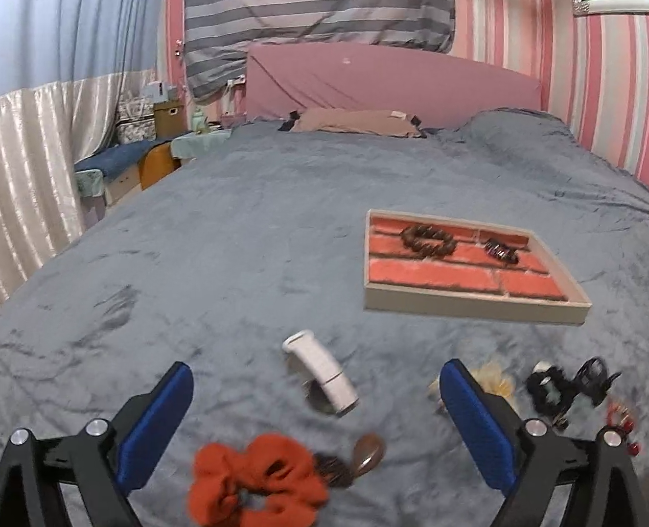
What is the Euclidean distance between point column 542, row 200 and point column 420, row 79?
A) 4785 mm
B) 1301 mm
C) 2494 mm
B
So how far away from us is point column 388, row 493 in this picture?
A) 186 mm
B) 128 mm
C) 89 mm
A
Is point column 220, row 385 nearer the camera than point column 413, row 155, or is it the reverse?
A) point column 413, row 155
B) point column 220, row 385
B
Give the 3D distance separating point column 143, row 85 and point column 220, row 385.
A) 3894 mm
B) 6246 mm
C) 1513 mm
D) 2427 mm
D
